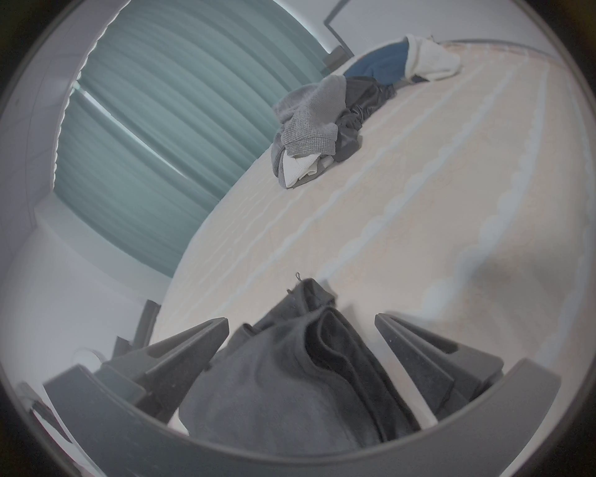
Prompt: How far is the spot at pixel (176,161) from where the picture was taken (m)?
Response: 1.198 m

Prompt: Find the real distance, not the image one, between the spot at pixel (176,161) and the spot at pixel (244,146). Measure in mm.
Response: 681 mm

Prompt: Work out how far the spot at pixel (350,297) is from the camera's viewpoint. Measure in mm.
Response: 114 mm

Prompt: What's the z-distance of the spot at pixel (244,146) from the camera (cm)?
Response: 127.1 cm

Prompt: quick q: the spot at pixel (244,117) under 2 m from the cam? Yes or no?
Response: yes

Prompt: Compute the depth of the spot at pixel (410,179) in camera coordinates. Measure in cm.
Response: 12.8 cm

